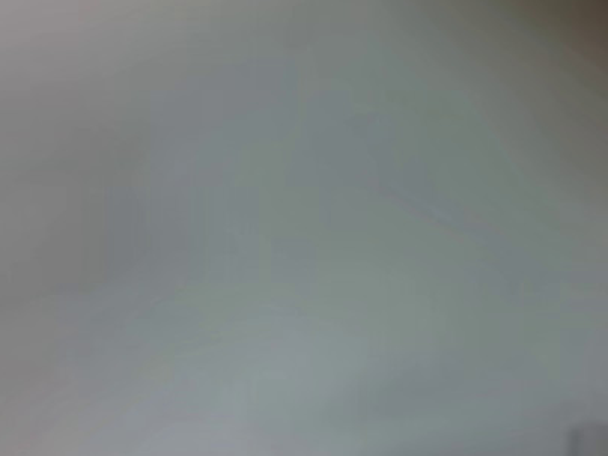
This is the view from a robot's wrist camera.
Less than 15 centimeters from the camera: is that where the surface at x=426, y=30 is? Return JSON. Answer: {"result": false}
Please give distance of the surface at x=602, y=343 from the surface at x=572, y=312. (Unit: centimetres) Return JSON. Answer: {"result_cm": 1.0}
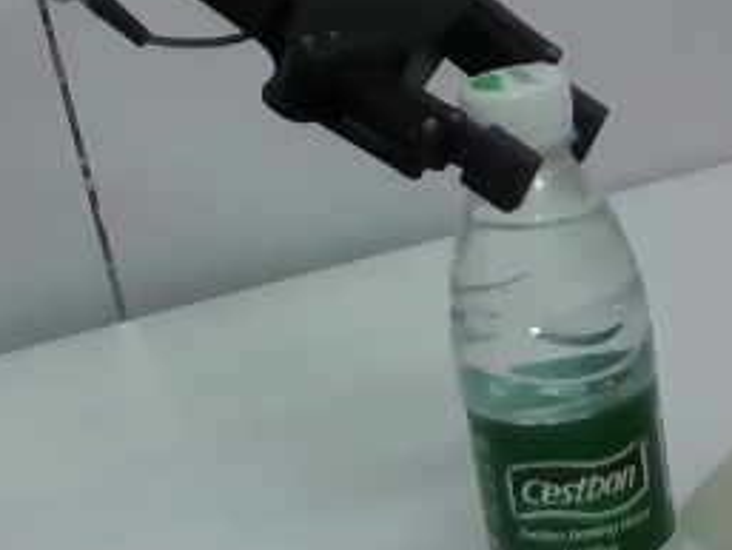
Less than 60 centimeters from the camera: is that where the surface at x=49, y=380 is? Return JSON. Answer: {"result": false}
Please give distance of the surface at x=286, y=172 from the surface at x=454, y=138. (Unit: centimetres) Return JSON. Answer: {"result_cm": 44.8}
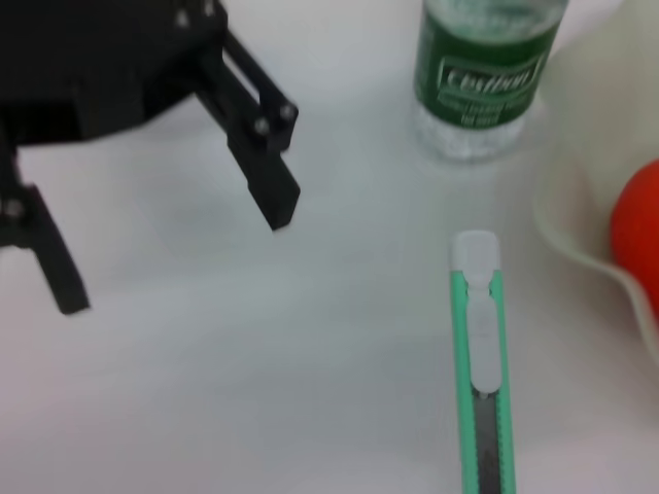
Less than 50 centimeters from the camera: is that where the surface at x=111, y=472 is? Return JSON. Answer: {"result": true}
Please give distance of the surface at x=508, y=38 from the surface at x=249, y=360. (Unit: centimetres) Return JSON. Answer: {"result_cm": 17.6}
